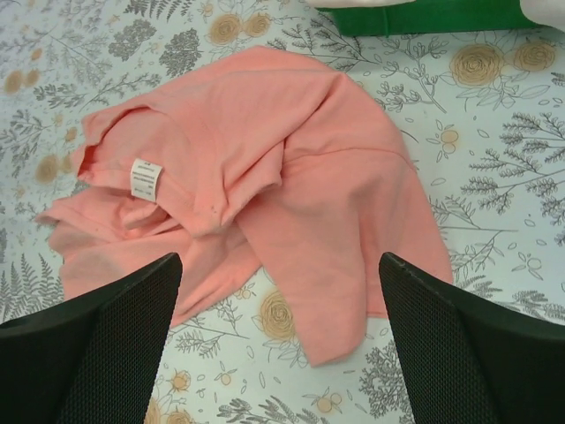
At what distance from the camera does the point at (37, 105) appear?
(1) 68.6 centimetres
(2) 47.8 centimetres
2
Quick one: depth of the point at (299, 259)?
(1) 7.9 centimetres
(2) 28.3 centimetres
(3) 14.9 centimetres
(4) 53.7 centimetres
2
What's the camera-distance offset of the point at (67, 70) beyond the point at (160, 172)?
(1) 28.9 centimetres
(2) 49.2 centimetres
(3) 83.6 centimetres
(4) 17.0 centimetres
4
